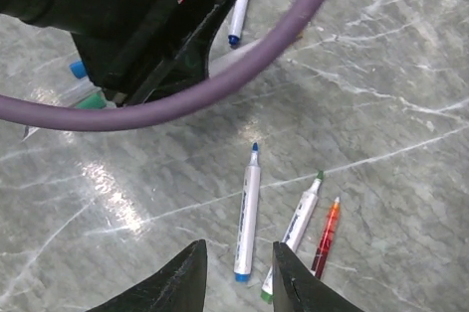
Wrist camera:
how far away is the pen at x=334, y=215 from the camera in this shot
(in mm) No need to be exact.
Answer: That's 312 millimetres.
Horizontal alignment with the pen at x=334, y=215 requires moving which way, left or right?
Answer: Looks like right.
